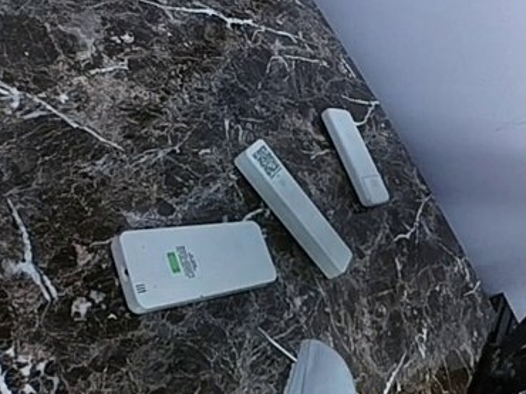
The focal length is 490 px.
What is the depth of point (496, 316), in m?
0.785
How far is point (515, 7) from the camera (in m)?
0.692
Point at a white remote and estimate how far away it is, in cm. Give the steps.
Position in the image: (364, 175)
Endpoints: (332, 108), (377, 203)
Size in the image = √((377 - 332)² + (203 - 108)²) = 105 px
Actual size ≈ 13.2 cm
Distance = focal length × actual size / size in the image = 490 × 13.2 / 105 = 61.6 cm
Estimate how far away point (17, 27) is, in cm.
31.0
